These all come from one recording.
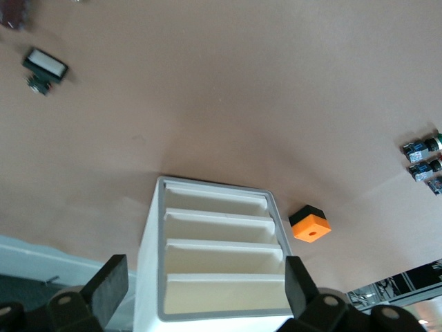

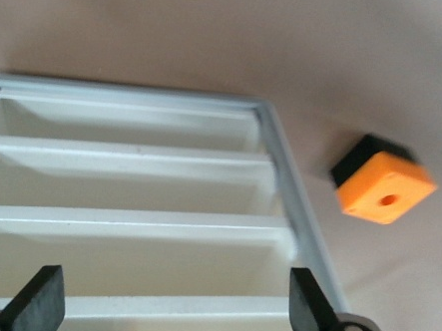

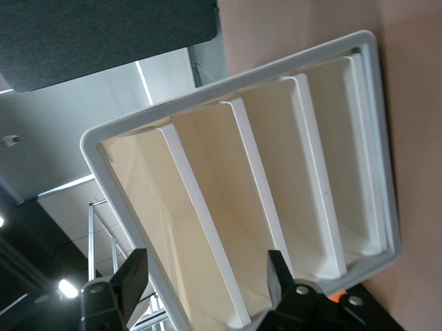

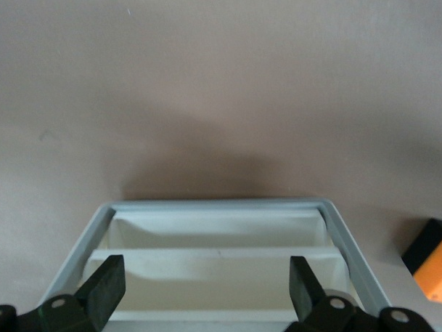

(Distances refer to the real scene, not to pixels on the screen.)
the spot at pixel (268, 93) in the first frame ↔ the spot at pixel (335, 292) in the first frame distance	16.0 inches
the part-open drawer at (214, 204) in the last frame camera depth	13.6 inches
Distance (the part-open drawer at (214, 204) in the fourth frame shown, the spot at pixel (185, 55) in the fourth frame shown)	6.8 inches
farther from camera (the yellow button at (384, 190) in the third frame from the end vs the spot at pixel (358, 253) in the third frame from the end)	The spot at pixel (358, 253) in the third frame from the end
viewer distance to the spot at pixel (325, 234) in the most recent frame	12.4 inches
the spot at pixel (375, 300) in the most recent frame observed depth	8.8 inches
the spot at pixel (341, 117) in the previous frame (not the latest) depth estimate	12.2 inches
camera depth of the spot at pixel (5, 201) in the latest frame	14.9 inches
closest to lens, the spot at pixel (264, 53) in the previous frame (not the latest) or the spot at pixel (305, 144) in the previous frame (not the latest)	The spot at pixel (305, 144) in the previous frame (not the latest)
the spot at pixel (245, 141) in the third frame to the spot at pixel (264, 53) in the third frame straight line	12.0 inches
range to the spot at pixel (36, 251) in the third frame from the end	11.1 inches
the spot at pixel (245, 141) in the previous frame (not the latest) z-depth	10.2 inches
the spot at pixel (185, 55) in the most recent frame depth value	10.9 inches
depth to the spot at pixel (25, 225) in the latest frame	15.6 inches
